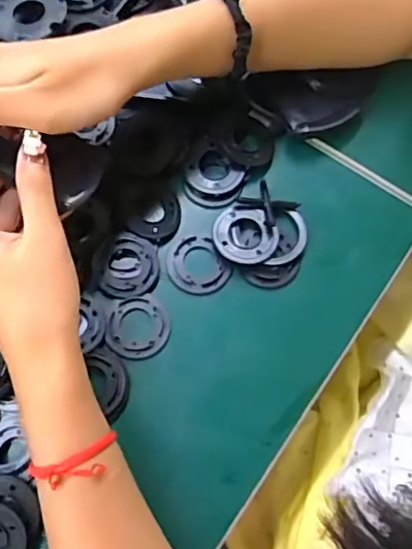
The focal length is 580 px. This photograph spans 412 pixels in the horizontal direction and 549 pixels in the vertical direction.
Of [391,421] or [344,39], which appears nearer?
[344,39]

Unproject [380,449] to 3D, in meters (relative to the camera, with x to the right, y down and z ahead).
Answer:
(0.135, 0.136, 0.476)

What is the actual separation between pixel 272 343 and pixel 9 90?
0.228 m

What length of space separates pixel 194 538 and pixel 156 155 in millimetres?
246

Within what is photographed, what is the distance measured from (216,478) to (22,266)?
182 millimetres

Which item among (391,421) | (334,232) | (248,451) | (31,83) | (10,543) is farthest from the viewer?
(391,421)

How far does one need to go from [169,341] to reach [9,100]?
183mm

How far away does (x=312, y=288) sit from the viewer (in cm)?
40.5

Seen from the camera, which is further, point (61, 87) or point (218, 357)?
point (218, 357)

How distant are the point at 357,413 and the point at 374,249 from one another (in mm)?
185

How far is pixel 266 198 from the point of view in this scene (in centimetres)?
40.4

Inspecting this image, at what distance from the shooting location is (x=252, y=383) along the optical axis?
1.269ft

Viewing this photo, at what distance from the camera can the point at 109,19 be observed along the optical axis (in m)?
0.415

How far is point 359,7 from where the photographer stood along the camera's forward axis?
381 millimetres

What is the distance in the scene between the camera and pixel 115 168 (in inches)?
15.48

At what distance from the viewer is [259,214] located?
1.330ft

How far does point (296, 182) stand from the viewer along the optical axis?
42.7 cm

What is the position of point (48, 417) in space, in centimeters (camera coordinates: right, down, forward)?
(-7.9, 7.1, 28.7)

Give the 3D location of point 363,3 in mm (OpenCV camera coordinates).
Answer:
(102, -177, 380)

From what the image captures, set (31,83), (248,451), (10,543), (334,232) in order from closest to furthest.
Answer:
(31,83) → (10,543) → (248,451) → (334,232)

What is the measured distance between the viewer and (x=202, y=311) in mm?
394

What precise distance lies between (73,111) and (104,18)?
0.496ft

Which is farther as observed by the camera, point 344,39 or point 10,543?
point 344,39
